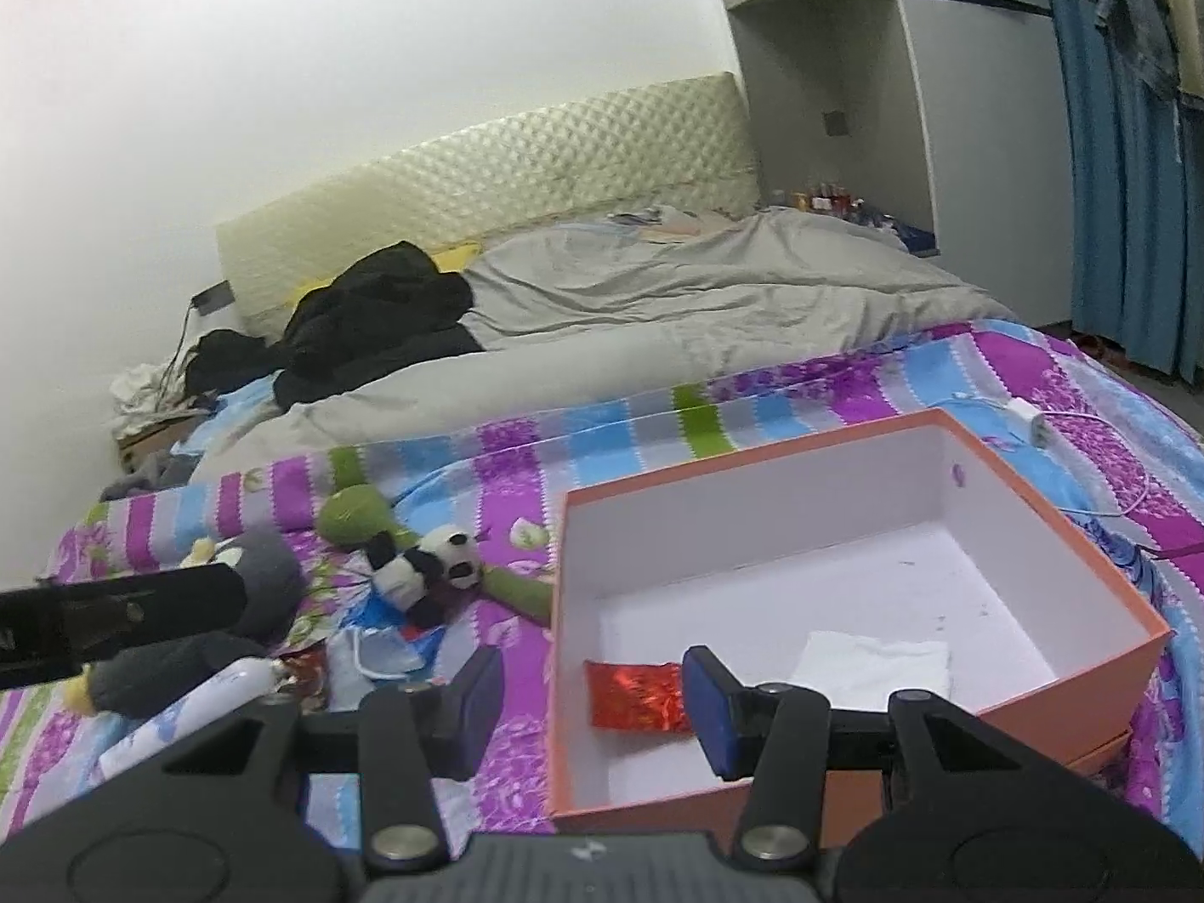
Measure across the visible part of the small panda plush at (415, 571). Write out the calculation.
Real size ≈ 9.6 cm
Endpoints: (388, 602), (456, 527)
Size in the image = √((456 − 388)² + (602 − 527)²) = 101 px
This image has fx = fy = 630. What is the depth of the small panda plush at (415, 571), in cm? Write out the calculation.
Distance = focal length × real size ÷ size in the image = 630 × 9.6 ÷ 101 = 59.9 cm
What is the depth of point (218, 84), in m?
1.507
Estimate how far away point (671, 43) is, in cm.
166.4
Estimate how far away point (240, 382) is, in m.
1.727
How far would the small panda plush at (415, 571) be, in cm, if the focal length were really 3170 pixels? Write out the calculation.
Distance = focal length × real size ÷ size in the image = 3170 × 9.6 ÷ 101 = 301.3 cm
